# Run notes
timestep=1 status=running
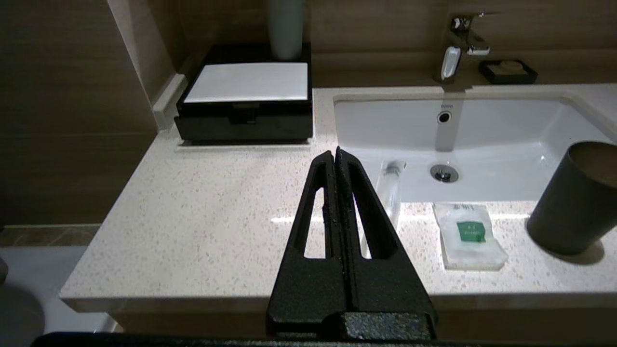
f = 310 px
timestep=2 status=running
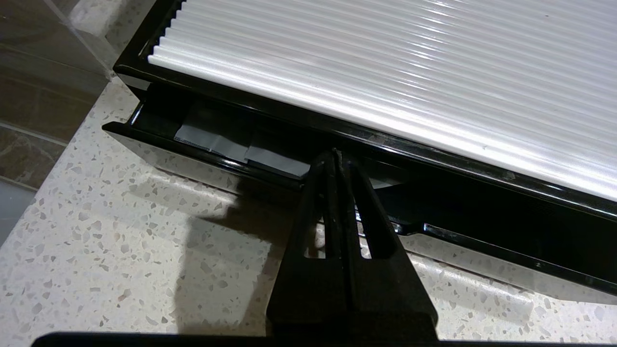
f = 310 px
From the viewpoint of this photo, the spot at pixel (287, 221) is 0.170 metres away.
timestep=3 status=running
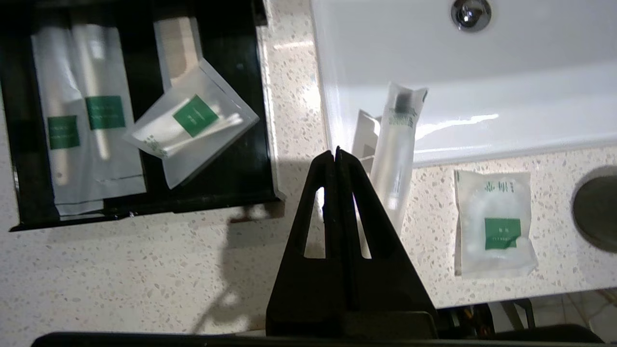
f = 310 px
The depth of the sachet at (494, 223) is 0.264 metres.
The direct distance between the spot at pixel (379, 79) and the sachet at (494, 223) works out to 0.254 metres.
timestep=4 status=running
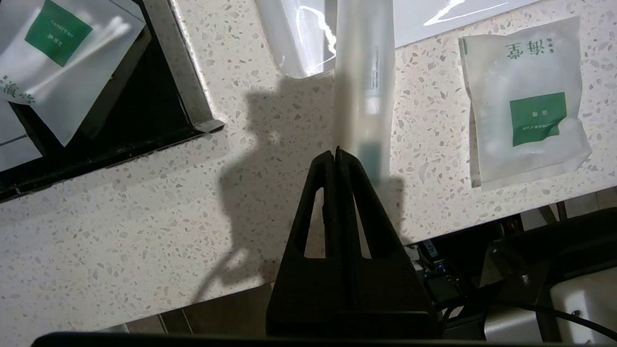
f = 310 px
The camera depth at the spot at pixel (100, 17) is 0.176 metres.
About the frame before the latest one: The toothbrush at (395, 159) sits 0.276 metres from the camera.
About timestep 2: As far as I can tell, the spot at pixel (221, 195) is 0.174 metres from the camera.
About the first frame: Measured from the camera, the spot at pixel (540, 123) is 0.672 metres away.
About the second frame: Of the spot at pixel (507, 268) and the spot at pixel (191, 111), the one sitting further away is the spot at pixel (191, 111).
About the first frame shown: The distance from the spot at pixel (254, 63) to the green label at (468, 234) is 0.471 metres.
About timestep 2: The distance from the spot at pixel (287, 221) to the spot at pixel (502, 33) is 0.132 metres.
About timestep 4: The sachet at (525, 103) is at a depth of 0.179 metres.
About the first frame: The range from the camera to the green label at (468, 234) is 0.352 metres.
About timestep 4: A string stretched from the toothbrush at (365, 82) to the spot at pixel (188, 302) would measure 0.199 metres.
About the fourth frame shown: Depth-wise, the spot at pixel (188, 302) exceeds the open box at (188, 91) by 0.056 metres.
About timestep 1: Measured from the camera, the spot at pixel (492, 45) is 0.683 metres away.
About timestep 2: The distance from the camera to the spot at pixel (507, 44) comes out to 0.130 metres.
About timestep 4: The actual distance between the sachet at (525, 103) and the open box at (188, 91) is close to 0.192 metres.
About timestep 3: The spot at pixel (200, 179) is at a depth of 0.285 metres.
